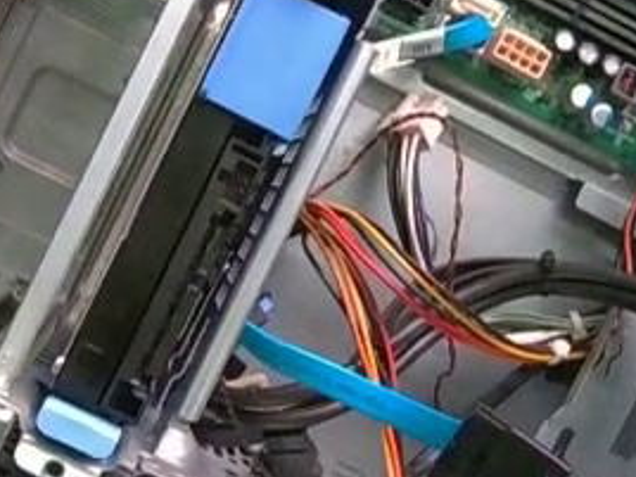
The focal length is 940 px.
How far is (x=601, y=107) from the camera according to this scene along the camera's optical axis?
1.094 ft

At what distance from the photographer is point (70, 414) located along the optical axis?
18.0 cm

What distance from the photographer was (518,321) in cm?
33.9

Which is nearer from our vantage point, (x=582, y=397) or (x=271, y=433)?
(x=271, y=433)

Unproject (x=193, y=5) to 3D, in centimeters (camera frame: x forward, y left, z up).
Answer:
(18.5, 2.5, 4.6)

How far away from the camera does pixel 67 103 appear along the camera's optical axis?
12.95 inches

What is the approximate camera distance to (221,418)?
28.1 centimetres

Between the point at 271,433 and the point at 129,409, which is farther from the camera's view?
the point at 271,433

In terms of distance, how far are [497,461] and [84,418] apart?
8.1 centimetres

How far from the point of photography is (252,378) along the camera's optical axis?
0.917 feet

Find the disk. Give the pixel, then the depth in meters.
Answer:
(195,217), 0.188 meters

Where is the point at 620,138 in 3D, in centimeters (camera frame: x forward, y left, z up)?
(34.4, -10.5, 3.5)

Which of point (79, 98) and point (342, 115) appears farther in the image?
point (79, 98)

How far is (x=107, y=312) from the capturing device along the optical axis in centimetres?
18.7

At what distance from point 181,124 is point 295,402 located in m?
0.12

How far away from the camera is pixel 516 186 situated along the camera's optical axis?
0.35 meters

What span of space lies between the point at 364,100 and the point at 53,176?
115 mm
